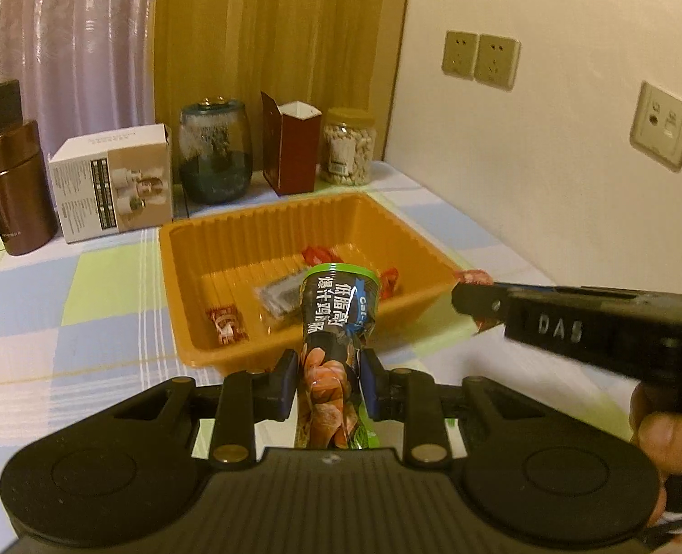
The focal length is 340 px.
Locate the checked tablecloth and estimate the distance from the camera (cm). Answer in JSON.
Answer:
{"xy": [67, 304], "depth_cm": 30.2}

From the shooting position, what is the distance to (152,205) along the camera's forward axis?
0.434 m

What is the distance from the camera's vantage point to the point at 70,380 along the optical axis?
0.231m

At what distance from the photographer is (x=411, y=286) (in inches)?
15.00

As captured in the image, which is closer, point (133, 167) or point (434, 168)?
point (133, 167)

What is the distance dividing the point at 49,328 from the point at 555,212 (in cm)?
68.4

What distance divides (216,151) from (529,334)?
1.575 feet

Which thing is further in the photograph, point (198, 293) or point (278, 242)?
point (278, 242)

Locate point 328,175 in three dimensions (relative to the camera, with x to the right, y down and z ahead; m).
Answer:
(-0.024, -0.195, 0.630)

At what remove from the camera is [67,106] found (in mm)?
895

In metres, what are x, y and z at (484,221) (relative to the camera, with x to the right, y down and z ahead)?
(0.258, -0.100, 0.564)

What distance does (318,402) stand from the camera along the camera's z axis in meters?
0.130

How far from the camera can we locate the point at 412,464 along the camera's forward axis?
5.9 cm

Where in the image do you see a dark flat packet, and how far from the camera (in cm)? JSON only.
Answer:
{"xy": [277, 298], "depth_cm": 32.0}

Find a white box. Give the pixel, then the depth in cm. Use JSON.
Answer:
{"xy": [112, 182], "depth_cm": 38.2}

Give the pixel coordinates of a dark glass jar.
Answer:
(215, 151)

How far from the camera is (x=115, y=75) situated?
0.919 m

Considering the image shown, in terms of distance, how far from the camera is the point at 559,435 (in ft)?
0.191

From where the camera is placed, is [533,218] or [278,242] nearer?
[278,242]

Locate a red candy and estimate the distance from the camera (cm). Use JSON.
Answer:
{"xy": [226, 325], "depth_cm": 30.1}

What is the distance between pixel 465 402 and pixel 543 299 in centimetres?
5.8

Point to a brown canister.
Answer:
(15,187)

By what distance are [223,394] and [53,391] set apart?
277 millimetres
